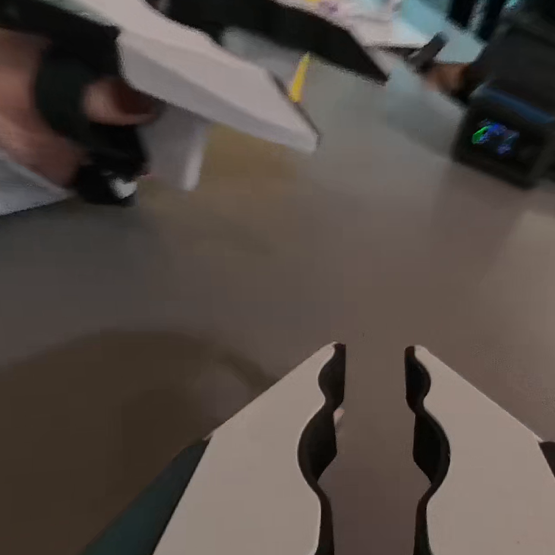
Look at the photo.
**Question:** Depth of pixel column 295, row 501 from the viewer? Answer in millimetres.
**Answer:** 76 mm

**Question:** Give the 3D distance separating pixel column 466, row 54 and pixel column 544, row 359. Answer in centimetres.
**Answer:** 51.1 cm

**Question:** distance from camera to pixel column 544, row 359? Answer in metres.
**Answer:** 0.239 m

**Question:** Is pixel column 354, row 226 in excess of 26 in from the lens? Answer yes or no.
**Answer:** No

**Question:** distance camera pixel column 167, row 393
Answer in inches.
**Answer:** 8.1 in

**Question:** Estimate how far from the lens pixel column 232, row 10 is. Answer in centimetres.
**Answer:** 23.8 cm

